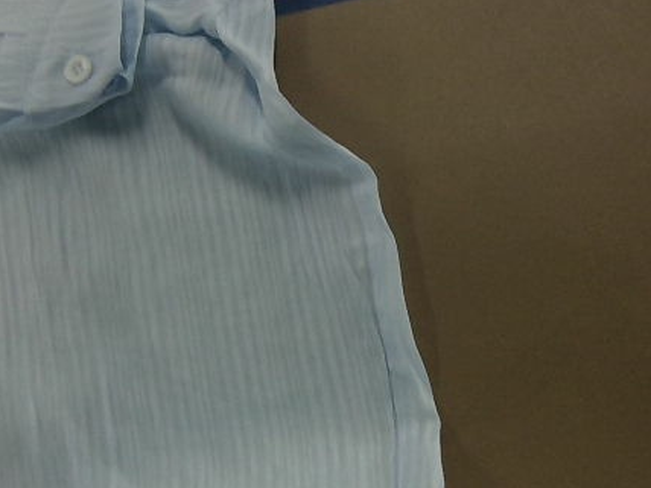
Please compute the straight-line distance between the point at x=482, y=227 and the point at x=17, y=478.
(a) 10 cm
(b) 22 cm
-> (b)
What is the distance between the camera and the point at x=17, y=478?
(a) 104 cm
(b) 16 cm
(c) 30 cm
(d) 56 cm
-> (c)
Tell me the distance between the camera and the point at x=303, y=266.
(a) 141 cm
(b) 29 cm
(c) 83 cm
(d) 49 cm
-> (b)
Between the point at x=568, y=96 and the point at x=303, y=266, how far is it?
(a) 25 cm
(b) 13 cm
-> (b)
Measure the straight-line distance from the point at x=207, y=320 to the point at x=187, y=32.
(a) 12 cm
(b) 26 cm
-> (a)
